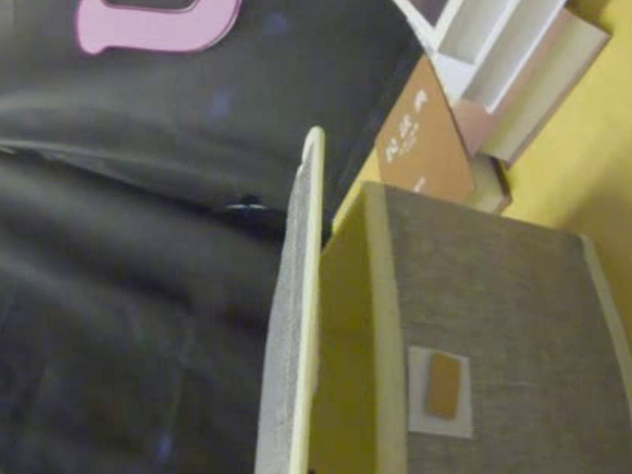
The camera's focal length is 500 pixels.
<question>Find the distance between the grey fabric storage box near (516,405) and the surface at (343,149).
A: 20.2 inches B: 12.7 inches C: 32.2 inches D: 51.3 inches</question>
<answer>C</answer>
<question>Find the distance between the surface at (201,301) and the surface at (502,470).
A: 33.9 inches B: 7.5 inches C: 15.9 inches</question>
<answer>A</answer>
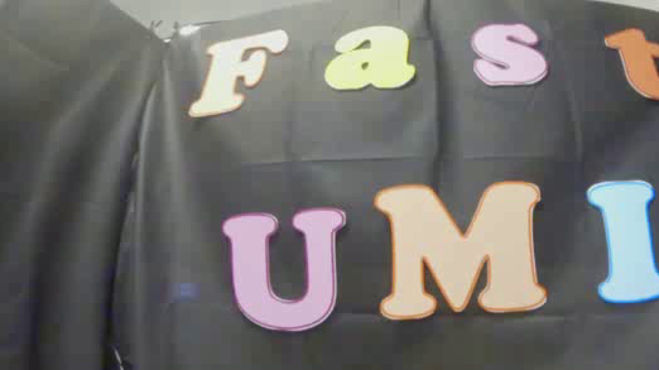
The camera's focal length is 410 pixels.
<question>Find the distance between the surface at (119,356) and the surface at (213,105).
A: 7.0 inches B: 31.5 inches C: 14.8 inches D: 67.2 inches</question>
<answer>B</answer>
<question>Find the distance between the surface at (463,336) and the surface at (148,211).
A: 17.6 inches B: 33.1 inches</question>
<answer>B</answer>
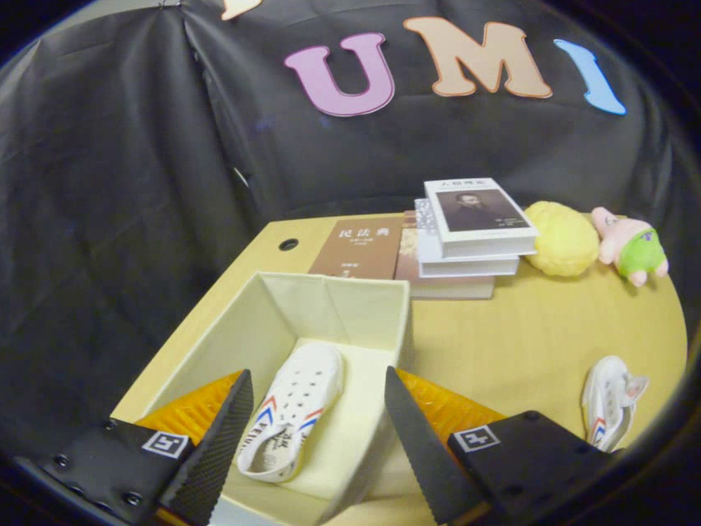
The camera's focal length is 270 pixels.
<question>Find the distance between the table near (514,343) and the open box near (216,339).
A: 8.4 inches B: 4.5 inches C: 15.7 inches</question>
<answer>C</answer>
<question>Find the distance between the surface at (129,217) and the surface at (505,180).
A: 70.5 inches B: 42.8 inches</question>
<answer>B</answer>
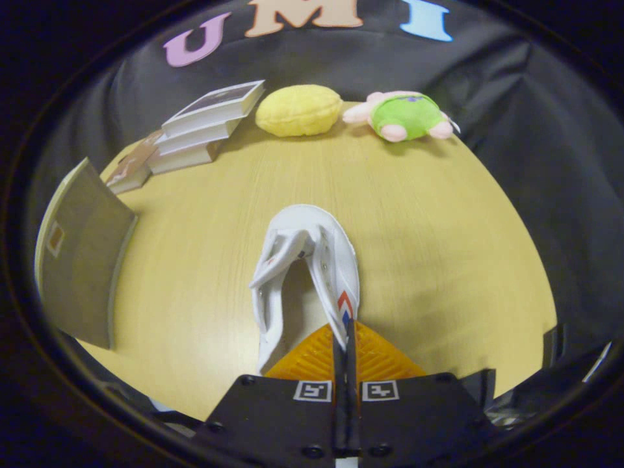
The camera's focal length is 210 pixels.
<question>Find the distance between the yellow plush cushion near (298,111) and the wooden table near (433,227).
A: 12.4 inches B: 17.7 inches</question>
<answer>A</answer>
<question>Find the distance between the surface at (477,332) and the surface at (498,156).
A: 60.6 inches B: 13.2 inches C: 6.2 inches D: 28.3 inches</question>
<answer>D</answer>
